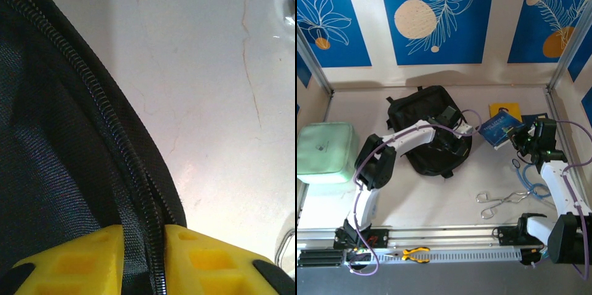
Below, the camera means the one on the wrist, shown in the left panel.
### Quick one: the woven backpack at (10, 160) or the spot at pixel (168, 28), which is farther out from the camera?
spot at pixel (168, 28)

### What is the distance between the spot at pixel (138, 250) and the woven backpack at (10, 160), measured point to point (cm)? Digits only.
7.6

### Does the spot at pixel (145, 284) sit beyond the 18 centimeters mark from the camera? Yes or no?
no

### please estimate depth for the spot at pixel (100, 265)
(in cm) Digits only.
6.3

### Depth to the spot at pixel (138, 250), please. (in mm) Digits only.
97

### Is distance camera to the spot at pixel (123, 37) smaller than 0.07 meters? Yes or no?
no

